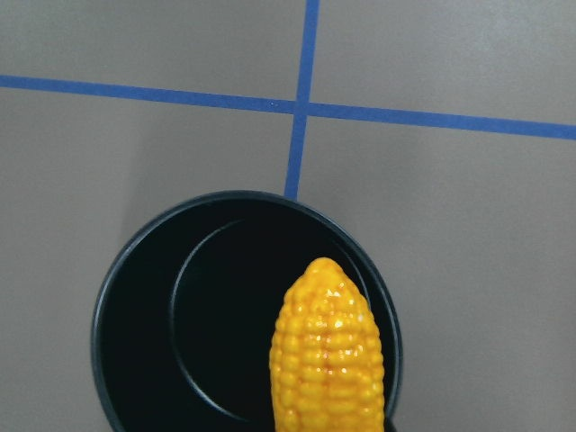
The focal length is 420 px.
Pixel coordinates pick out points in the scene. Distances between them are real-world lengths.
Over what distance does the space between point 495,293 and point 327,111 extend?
177 mm

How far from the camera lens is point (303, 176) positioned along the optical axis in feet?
1.02

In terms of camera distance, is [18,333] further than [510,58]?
Yes

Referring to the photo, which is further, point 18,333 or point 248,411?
point 18,333

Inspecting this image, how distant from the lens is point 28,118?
34.3 cm

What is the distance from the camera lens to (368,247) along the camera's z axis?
302 millimetres

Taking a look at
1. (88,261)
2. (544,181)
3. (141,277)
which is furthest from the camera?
(88,261)

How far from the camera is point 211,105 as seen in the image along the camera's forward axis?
32.1 centimetres

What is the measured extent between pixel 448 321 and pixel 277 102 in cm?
20.2

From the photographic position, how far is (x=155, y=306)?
29.2 cm

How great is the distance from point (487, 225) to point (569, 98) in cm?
10.4

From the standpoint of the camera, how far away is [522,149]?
0.949 ft

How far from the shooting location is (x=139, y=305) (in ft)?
0.89

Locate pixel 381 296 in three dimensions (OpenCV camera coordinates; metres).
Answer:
(0.049, 0.043, 0.217)

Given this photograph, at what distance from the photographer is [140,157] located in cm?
32.8

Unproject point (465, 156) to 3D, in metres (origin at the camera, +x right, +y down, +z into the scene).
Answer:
(0.126, -0.041, 0.294)

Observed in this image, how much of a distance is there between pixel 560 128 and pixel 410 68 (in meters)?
0.11

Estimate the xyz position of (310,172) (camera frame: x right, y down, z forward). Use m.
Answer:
(0.017, -0.031, 0.309)

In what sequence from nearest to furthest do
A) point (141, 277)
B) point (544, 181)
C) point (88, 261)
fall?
point (141, 277)
point (544, 181)
point (88, 261)

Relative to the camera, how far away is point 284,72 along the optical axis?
0.31m

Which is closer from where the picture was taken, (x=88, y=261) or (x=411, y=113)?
(x=411, y=113)

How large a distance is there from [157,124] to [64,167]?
0.283ft

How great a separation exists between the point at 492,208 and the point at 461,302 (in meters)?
0.07
